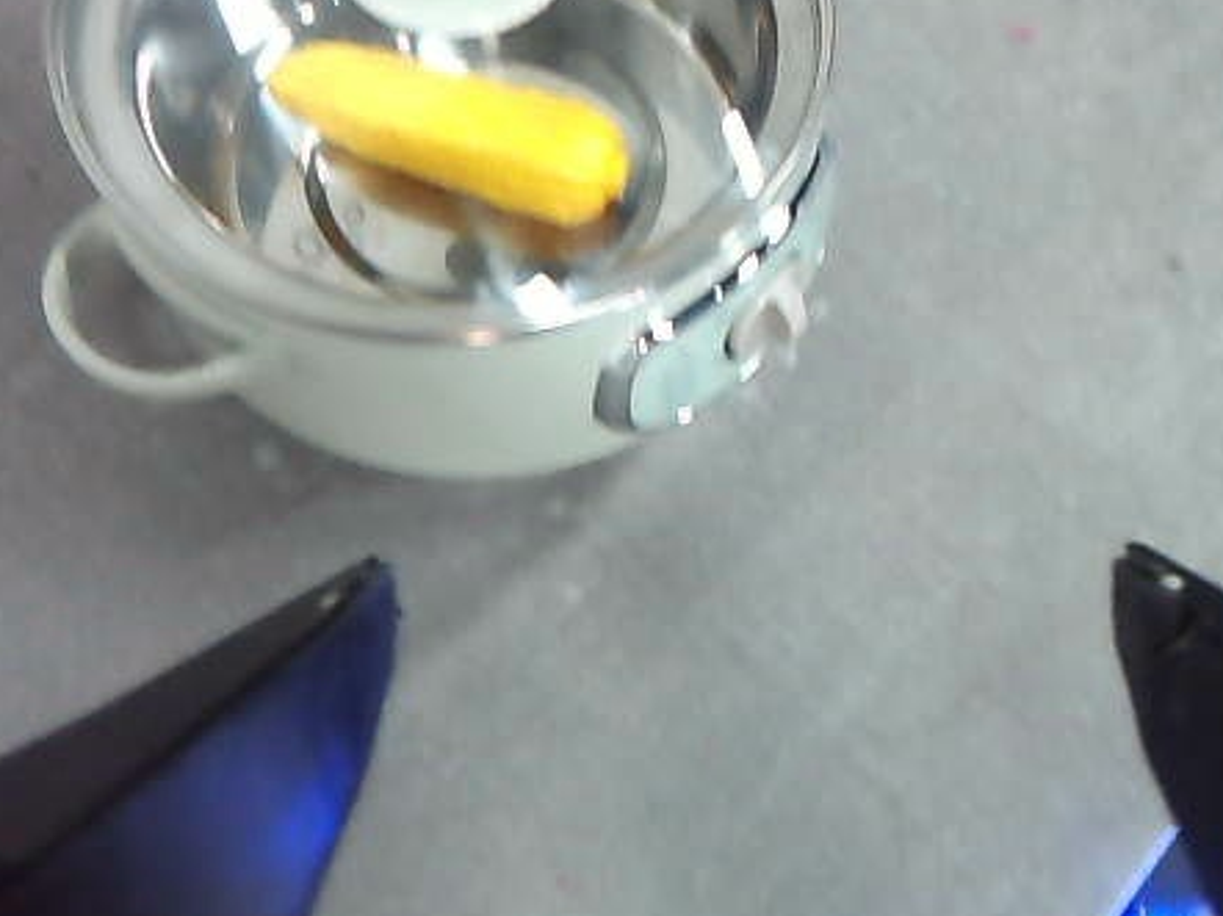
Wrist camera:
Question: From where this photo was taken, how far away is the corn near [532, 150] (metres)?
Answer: About 0.427 metres from the camera.

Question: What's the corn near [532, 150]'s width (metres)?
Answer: About 0.038 metres.

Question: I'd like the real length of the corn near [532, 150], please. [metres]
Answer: Approximately 0.129 metres.

